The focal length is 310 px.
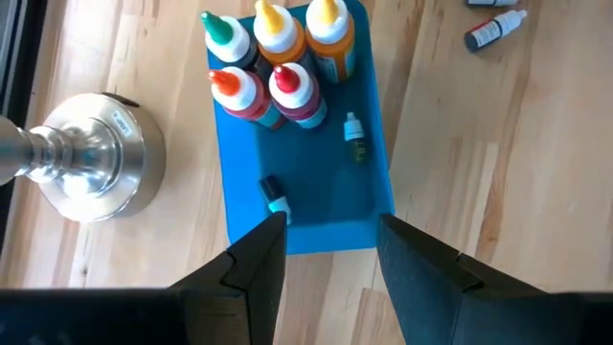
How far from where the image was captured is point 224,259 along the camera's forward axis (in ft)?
0.23

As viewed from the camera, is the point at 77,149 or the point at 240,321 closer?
the point at 240,321

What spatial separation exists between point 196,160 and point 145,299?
0.983ft

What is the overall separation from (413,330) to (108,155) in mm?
302

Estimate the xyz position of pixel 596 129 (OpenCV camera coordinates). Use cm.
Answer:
(23.9, -3.8, 25.6)

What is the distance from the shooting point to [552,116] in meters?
0.26

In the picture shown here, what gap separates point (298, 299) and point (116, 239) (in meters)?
0.21

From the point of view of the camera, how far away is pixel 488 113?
270mm

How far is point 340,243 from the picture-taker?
0.766ft

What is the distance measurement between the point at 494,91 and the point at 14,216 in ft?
1.71

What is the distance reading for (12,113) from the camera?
1.112 feet

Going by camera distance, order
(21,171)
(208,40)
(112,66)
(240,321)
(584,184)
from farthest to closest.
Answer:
(112,66) > (584,184) > (21,171) > (208,40) > (240,321)

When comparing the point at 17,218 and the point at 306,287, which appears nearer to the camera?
the point at 306,287

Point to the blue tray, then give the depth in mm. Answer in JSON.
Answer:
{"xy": [316, 207], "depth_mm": 283}

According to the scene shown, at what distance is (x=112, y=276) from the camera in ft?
1.08

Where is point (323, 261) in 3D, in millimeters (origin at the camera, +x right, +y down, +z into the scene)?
(14, 81, 293)

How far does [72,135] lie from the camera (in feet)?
0.90

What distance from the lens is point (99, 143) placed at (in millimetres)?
283
